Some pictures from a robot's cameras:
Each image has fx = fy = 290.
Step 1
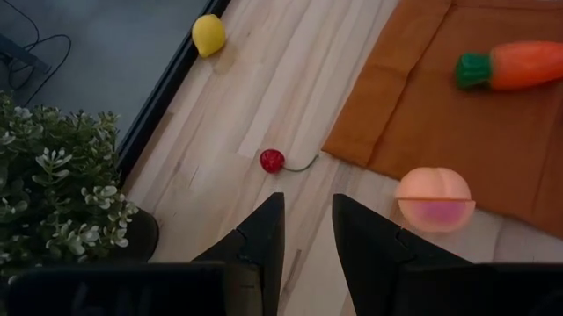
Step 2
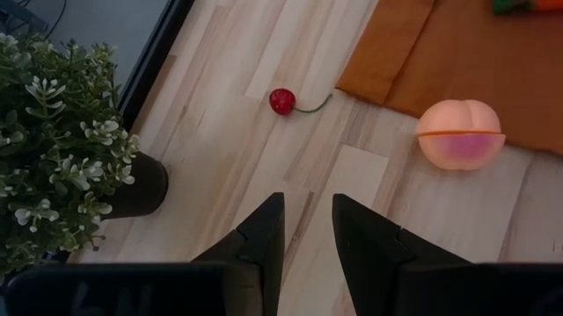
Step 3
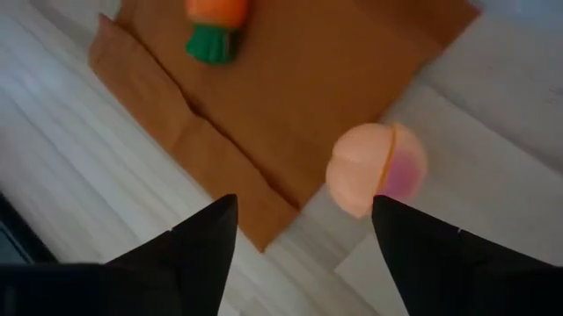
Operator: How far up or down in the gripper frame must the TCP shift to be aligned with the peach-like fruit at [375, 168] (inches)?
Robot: up: 0.2
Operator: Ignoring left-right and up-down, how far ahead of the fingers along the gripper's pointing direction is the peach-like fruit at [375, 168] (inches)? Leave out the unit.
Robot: 1.2
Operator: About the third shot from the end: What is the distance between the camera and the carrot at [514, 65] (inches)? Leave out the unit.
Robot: 9.3
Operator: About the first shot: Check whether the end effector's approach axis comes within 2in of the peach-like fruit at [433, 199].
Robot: no
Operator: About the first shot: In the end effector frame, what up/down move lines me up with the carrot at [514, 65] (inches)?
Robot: up: 2.0
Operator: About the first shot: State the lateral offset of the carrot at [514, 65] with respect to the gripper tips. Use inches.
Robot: right: 7.2
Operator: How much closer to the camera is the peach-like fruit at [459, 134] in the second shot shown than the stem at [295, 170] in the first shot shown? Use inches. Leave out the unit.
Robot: 4.4
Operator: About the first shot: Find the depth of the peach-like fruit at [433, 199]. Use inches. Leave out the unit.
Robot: 8.0
